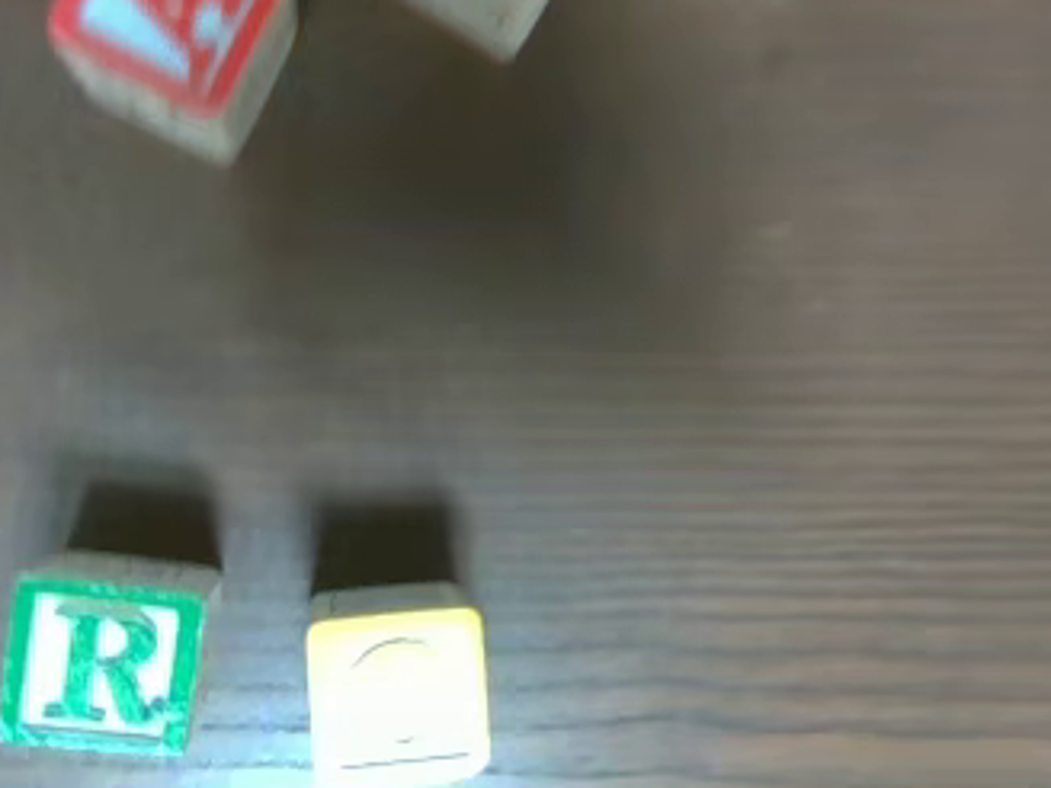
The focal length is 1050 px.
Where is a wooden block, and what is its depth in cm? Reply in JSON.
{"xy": [398, 639], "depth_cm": 17.8}
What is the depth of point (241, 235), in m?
0.198
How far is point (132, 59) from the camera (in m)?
0.165
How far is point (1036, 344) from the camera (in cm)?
23.1
